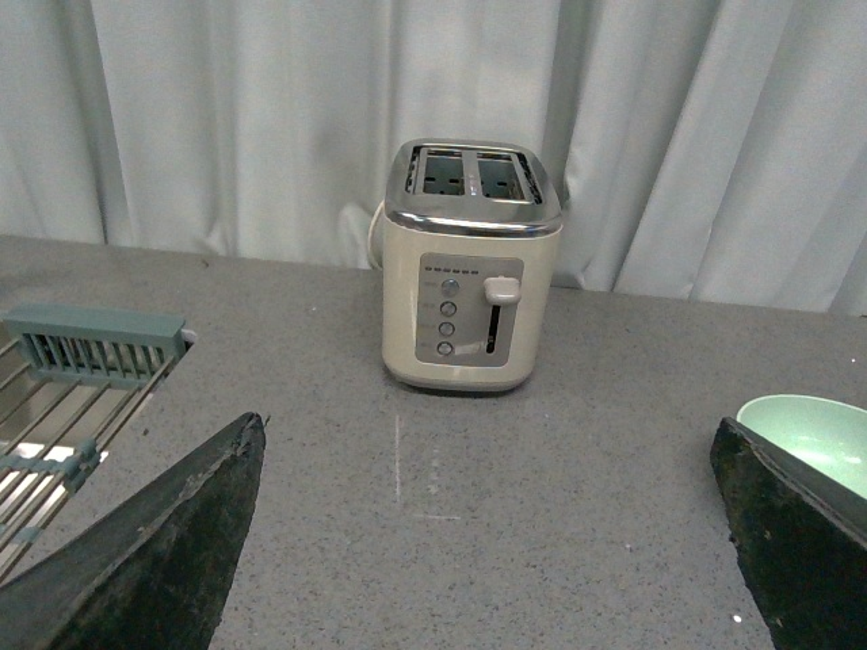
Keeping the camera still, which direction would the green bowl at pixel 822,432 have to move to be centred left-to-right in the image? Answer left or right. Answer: left
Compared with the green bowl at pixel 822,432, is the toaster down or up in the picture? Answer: up
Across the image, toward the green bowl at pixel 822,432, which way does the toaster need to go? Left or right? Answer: right
